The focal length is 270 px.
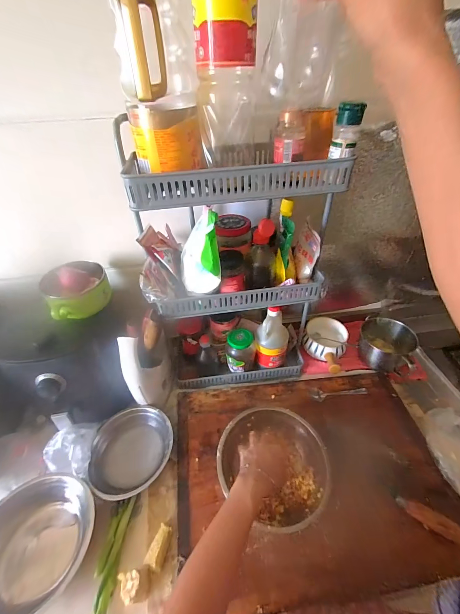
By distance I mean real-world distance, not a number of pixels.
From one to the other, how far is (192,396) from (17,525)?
1.287 feet

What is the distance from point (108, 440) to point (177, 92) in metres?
0.68

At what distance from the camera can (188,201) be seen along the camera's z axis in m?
0.40

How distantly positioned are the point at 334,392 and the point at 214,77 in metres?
0.67

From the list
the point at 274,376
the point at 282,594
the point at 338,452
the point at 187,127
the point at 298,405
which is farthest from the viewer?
the point at 274,376

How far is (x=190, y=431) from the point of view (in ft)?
1.98

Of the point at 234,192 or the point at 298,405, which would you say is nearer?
the point at 234,192

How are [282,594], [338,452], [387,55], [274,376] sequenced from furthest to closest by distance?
[274,376] → [338,452] → [282,594] → [387,55]

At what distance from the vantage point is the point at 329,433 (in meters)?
0.61

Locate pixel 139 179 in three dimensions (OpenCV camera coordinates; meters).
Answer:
(-0.124, -0.174, 0.366)

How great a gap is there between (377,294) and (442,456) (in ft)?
1.62

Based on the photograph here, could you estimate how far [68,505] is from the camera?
19.78 inches

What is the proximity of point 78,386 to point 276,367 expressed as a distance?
492 millimetres

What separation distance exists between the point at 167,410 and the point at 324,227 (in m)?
0.55

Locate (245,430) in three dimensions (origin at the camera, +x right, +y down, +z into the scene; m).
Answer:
(0.033, 0.267, 0.580)

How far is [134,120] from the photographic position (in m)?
0.37

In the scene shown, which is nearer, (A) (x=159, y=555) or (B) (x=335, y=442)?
(A) (x=159, y=555)

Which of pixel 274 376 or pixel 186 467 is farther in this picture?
pixel 274 376

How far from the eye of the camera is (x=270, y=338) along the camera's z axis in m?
0.67

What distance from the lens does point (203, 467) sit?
550 mm

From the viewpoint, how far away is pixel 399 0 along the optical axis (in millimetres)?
167

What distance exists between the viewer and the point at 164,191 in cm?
38.1

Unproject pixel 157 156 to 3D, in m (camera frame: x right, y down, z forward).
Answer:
(-0.105, -0.216, 0.385)
